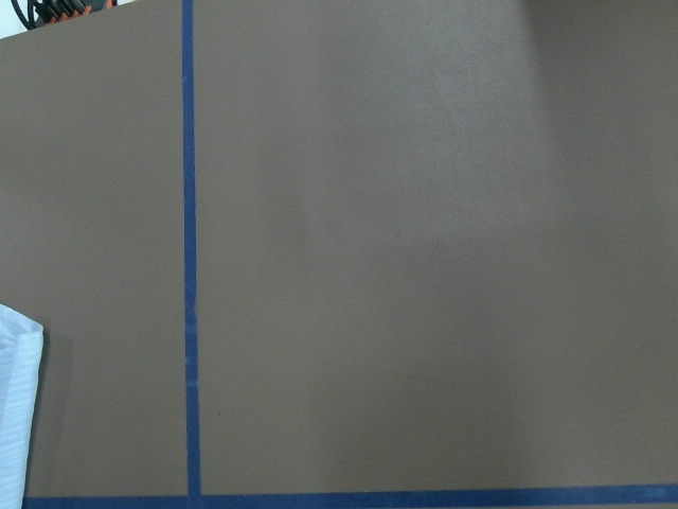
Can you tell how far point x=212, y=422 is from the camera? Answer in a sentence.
The depth of point x=212, y=422 is 33.8cm.
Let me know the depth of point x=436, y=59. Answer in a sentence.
The estimated depth of point x=436, y=59 from the camera is 34.3cm.
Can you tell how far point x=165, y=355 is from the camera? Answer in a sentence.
Point x=165, y=355 sits 35.6cm from the camera.
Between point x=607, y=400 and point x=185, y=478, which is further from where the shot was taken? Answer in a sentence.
Between point x=185, y=478 and point x=607, y=400, the greater distance from the camera belongs to point x=185, y=478.
